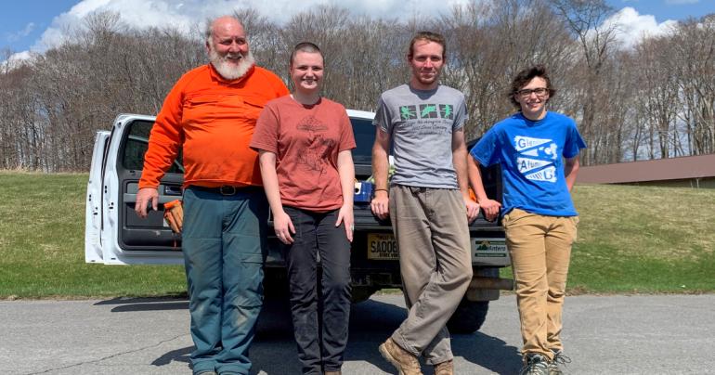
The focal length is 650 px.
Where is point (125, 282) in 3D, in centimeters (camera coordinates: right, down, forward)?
(-337, 138, 952)

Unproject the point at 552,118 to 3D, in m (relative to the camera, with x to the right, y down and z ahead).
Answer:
(1.16, -0.41, 3.88)

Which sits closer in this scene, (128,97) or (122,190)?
(122,190)

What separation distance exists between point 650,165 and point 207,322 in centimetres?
3673

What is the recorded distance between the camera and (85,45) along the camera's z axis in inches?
1314

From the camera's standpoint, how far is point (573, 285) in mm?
9656

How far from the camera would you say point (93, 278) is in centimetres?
1009

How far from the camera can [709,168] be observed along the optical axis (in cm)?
3350

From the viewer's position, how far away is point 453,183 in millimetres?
3645

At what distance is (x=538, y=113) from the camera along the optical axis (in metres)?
3.85

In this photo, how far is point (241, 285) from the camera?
11.8ft

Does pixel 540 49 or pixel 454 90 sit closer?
pixel 454 90

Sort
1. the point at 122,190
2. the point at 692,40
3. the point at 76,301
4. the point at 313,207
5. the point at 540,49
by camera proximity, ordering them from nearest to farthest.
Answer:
the point at 313,207, the point at 122,190, the point at 76,301, the point at 540,49, the point at 692,40

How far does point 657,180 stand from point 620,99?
265 inches

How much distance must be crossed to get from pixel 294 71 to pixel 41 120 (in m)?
38.3

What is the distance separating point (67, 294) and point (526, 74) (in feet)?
20.9

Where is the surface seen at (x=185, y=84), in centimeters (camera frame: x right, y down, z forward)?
(-98, -59, 371)

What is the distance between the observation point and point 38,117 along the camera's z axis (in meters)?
37.3

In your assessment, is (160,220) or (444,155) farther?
(160,220)

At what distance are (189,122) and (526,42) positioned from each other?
28.8 metres

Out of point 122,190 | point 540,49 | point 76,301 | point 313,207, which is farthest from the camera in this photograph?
point 540,49

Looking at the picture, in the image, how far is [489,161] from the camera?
3914 millimetres

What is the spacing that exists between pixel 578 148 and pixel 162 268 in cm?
848
